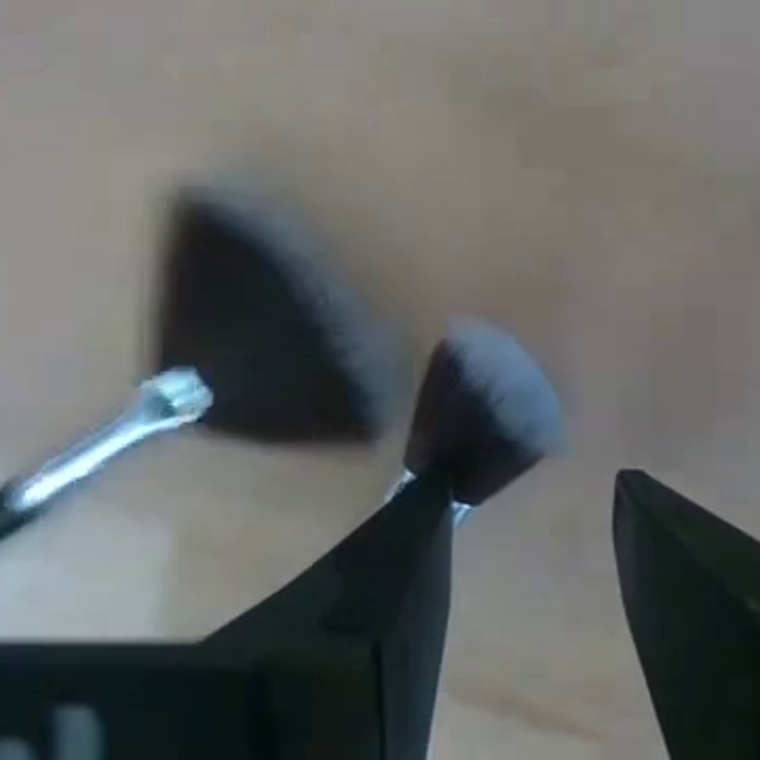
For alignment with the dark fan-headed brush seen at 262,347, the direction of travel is left.
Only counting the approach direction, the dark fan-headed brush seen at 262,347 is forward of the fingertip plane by 1.0 cm.
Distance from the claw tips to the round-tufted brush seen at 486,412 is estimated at 1.6 cm.
